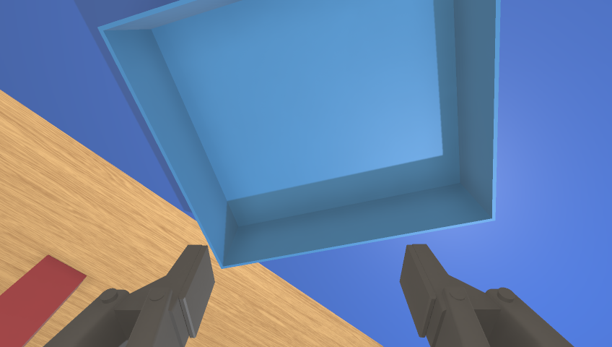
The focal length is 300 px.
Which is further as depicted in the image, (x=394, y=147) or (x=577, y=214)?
(x=577, y=214)

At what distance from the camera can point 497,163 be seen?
34.1cm

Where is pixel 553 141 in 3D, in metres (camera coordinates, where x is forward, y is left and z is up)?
(0.327, -0.272, 0.035)

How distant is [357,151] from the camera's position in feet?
1.107

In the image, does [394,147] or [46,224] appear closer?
[394,147]

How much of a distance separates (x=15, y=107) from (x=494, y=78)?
1401 mm

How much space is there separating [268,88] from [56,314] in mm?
1892

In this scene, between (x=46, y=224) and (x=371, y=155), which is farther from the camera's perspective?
(x=46, y=224)

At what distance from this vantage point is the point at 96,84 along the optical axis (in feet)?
1.041

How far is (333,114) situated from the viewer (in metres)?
0.319

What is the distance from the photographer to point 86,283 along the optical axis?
4.581 ft

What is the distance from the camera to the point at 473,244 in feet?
1.294

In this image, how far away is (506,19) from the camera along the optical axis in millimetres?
276

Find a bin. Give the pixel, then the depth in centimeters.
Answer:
(319,116), 32.1 centimeters

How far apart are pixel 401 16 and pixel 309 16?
8.6 centimetres

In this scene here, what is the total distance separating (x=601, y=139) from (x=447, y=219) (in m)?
0.199

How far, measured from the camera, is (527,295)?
43.2 cm

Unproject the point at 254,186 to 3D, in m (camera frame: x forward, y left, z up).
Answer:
(0.363, 0.063, -0.016)
